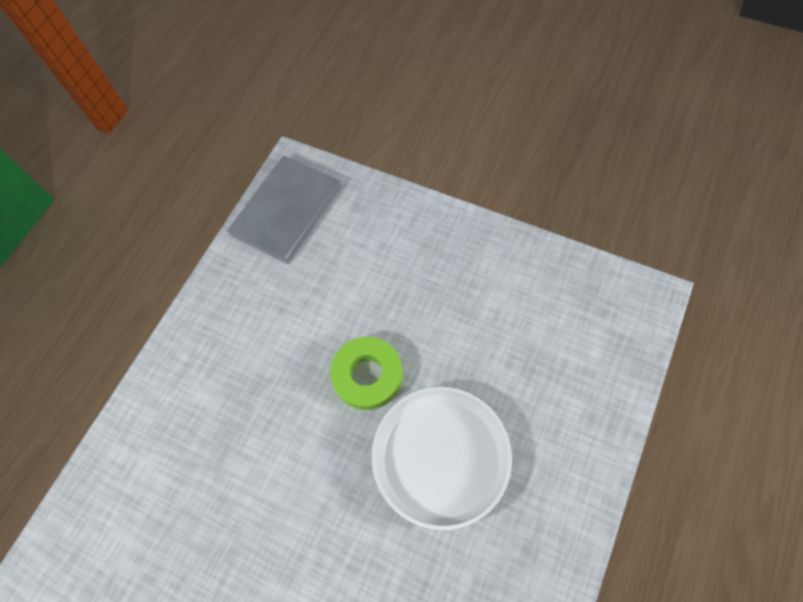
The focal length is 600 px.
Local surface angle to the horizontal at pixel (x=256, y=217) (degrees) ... 0
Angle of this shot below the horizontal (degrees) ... 66
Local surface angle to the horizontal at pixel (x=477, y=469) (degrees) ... 0
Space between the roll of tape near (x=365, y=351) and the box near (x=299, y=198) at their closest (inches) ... 4.8
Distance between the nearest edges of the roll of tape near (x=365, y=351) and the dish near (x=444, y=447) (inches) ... 0.4
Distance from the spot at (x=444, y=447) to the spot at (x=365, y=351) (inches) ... 4.8
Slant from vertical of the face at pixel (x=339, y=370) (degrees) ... 90
